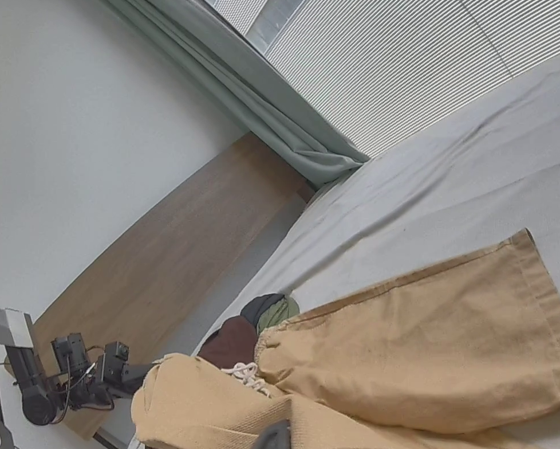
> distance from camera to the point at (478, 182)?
around 47 centimetres
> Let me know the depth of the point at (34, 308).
around 83 centimetres
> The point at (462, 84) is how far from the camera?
around 97 centimetres
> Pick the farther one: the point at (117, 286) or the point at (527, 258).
the point at (117, 286)
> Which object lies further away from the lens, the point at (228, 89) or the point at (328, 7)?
the point at (228, 89)
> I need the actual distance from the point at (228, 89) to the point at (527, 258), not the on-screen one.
around 140 centimetres
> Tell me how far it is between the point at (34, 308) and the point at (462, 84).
around 173 centimetres
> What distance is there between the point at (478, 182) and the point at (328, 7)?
around 99 centimetres
